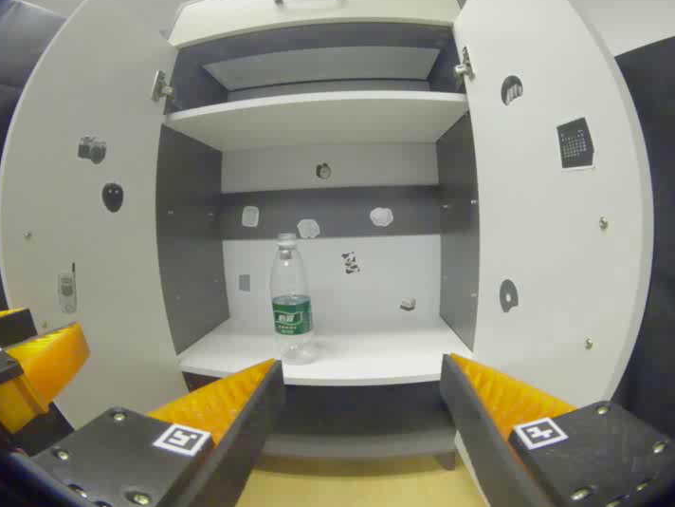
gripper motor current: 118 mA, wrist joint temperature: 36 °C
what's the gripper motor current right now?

118 mA

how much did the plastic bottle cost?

i can't tell its price from the photo.

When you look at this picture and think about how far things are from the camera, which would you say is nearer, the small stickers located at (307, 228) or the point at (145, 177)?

the point at (145, 177)

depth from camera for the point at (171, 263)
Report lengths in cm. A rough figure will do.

45 centimetres

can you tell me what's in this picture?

it shows an open white and grey cabinet with stickers on its doors and back, a clear plastic bottle with a green label on a shelf, and black and orange gripper fingers in front.

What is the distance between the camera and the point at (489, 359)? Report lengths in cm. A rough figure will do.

35 centimetres

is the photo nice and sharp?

not really, it looks a bit soft and fine details are hard to make out.

